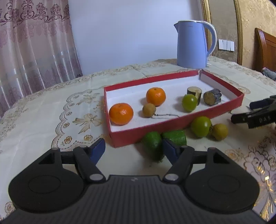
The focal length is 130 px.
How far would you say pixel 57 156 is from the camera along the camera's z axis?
0.077m

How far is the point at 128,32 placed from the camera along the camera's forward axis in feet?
3.332

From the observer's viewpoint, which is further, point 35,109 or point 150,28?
point 150,28

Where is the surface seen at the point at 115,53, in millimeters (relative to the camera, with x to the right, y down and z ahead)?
(-177, -528, 1136)

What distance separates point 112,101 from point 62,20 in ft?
4.038

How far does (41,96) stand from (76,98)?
0.793 feet

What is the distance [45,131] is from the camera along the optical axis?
0.249 m

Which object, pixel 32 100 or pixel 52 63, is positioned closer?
pixel 32 100

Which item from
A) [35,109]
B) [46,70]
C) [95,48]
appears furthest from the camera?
[95,48]

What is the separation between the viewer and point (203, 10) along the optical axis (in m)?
0.695

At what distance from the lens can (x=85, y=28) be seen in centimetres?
101.1

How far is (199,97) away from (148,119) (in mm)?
123

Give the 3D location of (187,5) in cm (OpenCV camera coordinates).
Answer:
(46.4, -89.9, 77.1)

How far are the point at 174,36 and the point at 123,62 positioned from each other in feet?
1.775

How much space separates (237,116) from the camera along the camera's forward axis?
0.614 feet

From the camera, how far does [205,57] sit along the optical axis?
1.671 ft

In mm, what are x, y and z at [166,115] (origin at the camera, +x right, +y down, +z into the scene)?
(64, 12, 252)

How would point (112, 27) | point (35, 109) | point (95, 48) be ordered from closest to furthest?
point (35, 109) < point (112, 27) < point (95, 48)

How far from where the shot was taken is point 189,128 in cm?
21.0

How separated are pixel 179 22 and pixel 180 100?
16.76 inches

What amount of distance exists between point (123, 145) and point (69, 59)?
1.272 m

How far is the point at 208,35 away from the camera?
790 millimetres

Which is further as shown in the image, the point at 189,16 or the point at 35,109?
the point at 189,16
